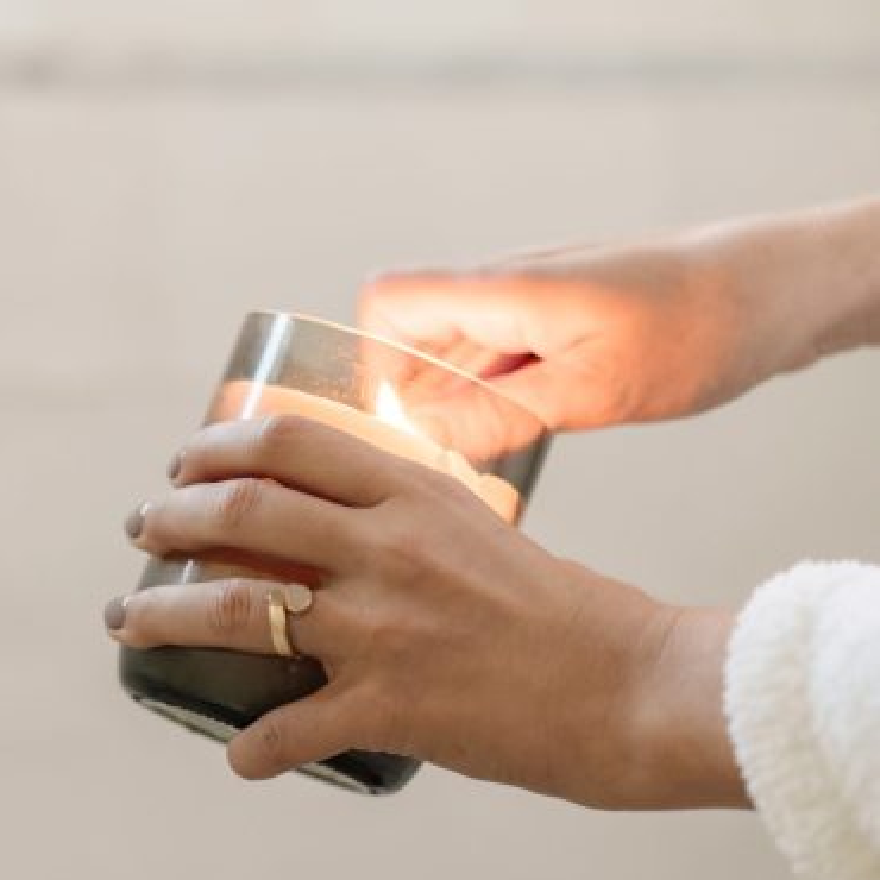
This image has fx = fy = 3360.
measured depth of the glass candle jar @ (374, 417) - 885 mm
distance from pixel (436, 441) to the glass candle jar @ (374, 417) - 18 mm
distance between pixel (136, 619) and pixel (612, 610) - 124 mm
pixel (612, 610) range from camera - 865 mm
